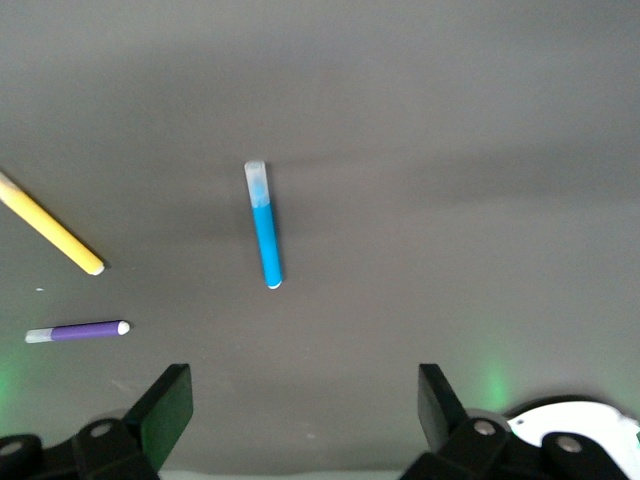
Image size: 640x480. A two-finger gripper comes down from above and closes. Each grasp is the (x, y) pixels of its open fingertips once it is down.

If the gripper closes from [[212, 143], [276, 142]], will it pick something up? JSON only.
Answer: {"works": false, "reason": "misses"}

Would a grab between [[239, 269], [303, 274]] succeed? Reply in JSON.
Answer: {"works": false, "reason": "off_balance"}

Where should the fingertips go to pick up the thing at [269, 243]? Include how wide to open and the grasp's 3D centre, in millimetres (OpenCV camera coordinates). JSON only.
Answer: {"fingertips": [[245, 230], [287, 229]], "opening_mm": 38, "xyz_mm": [-49, -10, 343]}

